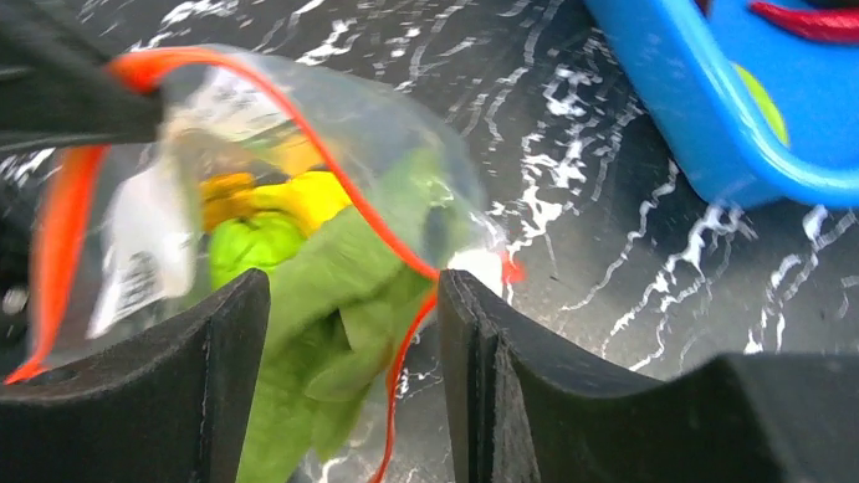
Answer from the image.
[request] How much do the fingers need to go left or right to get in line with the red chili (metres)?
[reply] right 0.331
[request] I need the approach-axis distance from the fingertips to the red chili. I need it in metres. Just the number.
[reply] 0.248
